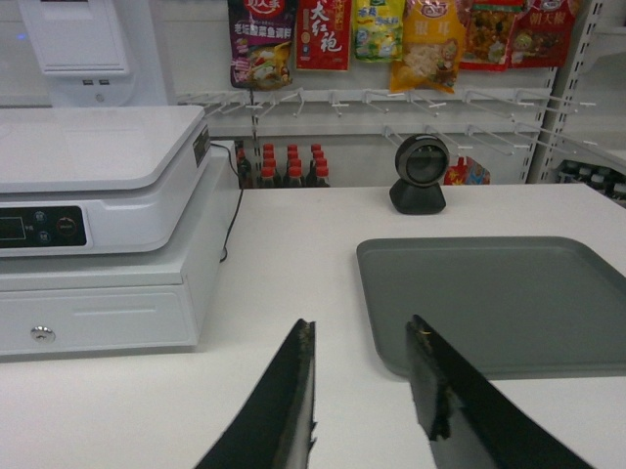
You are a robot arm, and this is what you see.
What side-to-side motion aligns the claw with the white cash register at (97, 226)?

Left 202 millimetres

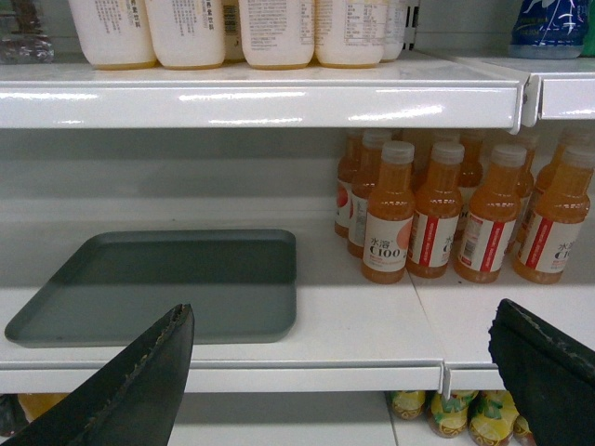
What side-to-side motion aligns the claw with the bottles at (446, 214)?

Right 171 millimetres

